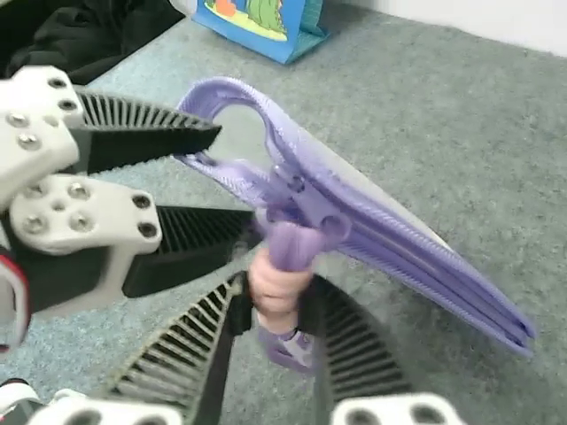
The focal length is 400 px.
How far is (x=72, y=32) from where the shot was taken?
3.107ft

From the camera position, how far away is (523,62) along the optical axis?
1.356ft

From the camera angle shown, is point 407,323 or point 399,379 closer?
point 399,379

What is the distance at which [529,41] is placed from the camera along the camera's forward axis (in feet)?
1.383

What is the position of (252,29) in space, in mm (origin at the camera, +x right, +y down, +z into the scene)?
(-51, -236, 514)

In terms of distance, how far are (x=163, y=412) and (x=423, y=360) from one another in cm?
23.3

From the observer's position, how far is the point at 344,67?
1.547 ft

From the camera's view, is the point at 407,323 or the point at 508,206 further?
the point at 508,206

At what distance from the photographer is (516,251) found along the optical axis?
297 mm

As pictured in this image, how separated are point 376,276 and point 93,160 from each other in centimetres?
22.4

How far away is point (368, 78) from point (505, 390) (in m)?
0.335

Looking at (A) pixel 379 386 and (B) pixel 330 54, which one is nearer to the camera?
(A) pixel 379 386

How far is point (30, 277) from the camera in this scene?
110mm

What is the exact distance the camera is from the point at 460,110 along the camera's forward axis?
1.289 feet

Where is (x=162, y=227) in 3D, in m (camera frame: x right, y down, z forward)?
(-0.043, 0.005, 0.133)

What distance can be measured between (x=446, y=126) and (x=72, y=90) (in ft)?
1.092

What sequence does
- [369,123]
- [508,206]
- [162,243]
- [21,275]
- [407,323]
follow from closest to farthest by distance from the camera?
1. [21,275]
2. [162,243]
3. [407,323]
4. [508,206]
5. [369,123]

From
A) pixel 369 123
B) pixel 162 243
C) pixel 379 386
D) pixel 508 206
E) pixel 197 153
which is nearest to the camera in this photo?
pixel 379 386

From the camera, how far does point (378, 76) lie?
44.9 centimetres

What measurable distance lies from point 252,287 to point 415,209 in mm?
246

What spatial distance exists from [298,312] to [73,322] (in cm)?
30.1

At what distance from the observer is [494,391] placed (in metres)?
0.248

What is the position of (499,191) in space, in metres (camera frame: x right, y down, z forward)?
(0.171, -0.018, 0.330)
